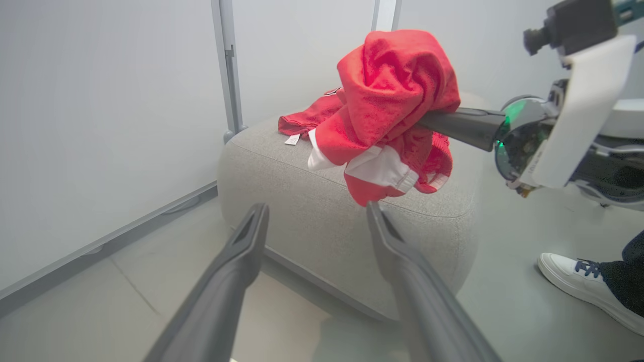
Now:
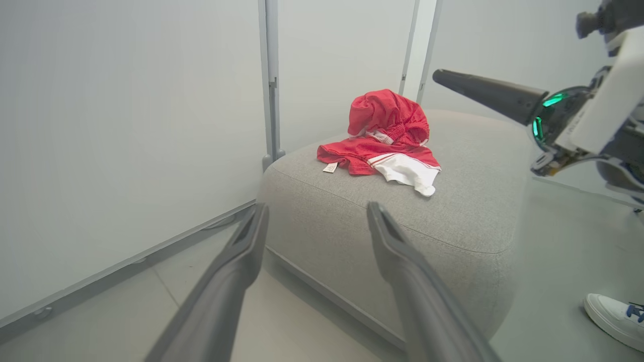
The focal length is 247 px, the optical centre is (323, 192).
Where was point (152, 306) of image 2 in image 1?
[111, 297]
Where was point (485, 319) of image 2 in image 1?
[446, 280]
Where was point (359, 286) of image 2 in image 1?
[326, 258]
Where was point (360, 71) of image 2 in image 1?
[325, 39]
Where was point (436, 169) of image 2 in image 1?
hidden
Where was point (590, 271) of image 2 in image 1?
[543, 231]
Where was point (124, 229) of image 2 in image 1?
[70, 218]
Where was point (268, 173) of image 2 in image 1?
[227, 149]
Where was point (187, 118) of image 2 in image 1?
[132, 91]
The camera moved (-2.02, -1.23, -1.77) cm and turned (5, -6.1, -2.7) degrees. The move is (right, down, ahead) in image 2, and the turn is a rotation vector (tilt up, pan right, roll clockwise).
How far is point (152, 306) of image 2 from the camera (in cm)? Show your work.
Same point in image 1: (111, 297)
Lens distortion: too large to triangulate
Estimated depth ≈ 61.2 cm
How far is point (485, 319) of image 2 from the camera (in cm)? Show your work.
Same point in image 1: (446, 280)
Lens distortion: small
Corrected for the turn = (446, 280) rotated by (-5, 6.1, 2.7) degrees = (481, 319)
Parallax in x = 481 - 485 = -4 px, too small to triangulate
Estimated depth ≈ 36.2 cm
